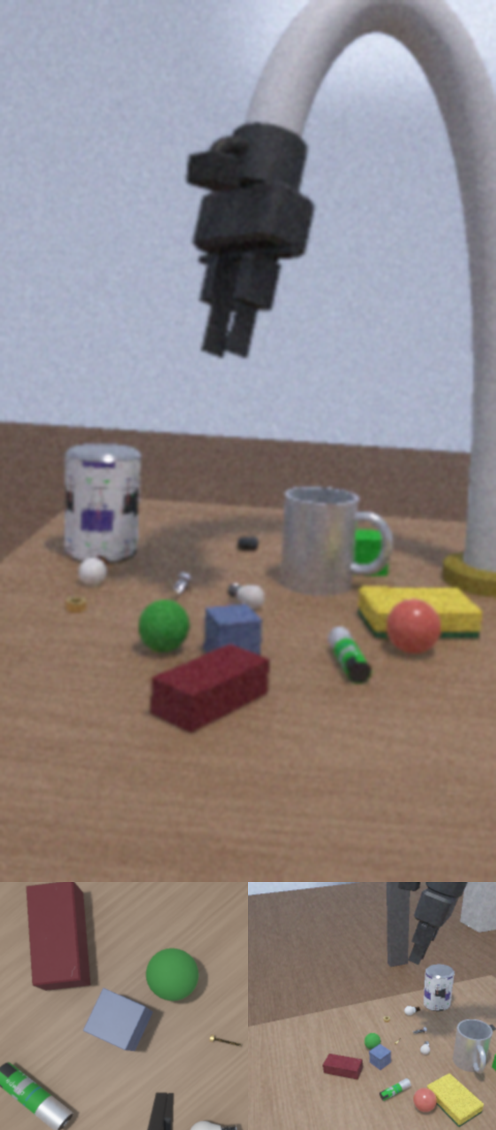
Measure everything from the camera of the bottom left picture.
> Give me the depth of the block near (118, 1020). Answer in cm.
33.0 centimetres.
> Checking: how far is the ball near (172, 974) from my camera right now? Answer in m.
0.320 metres.
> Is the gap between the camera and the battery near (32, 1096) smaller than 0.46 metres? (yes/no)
Yes.
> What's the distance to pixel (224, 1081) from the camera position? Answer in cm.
34.1 centimetres.
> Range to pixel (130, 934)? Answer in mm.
372 millimetres.
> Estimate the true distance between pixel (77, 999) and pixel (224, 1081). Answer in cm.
13.4 centimetres.
